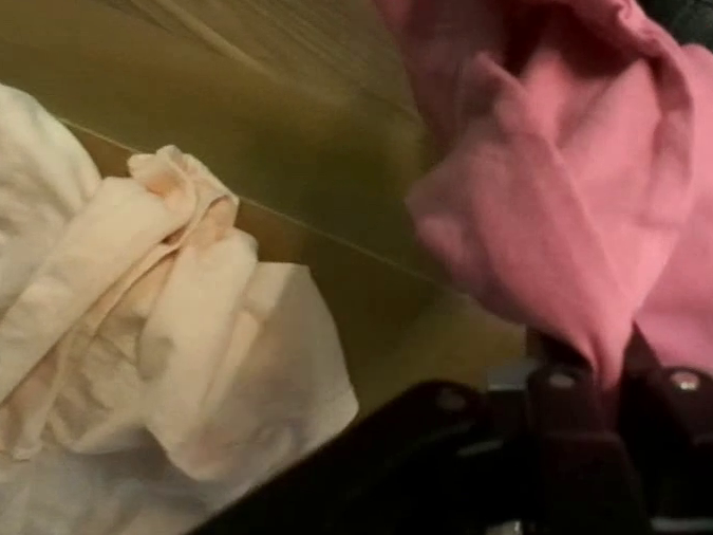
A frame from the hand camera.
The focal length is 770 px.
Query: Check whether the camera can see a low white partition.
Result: no
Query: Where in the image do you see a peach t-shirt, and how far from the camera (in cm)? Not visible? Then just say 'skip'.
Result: (119, 366), 34.5 centimetres
